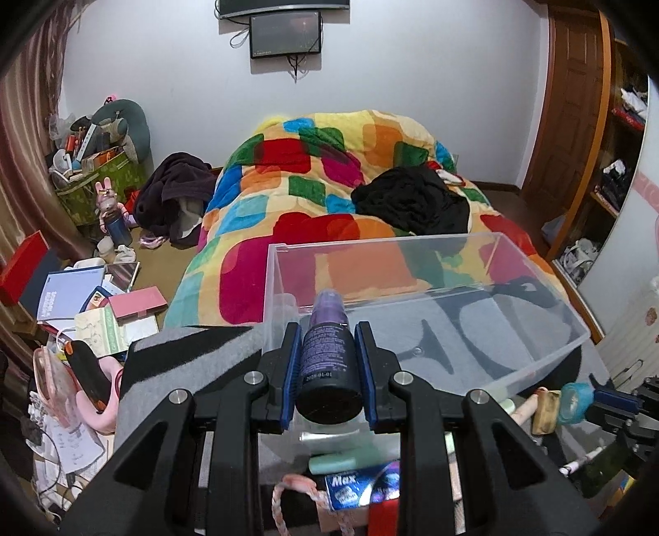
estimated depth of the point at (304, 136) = 27 inches
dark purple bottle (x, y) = (328, 367)
